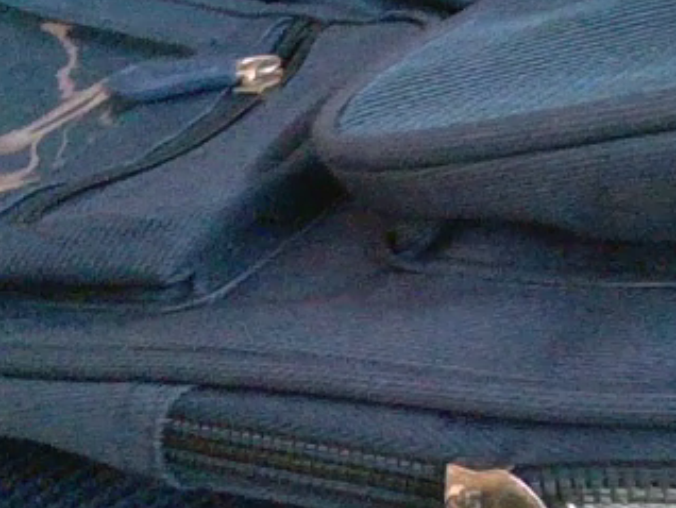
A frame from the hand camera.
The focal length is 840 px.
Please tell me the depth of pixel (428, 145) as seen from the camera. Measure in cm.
11.4cm from the camera.

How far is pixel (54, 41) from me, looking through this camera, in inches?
9.5in.

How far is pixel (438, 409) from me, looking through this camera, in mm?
96mm from the camera.

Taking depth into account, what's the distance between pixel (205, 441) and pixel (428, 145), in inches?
1.9in

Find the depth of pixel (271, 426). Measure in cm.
Somewhere near 10.3cm.

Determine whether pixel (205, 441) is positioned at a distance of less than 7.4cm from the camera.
no

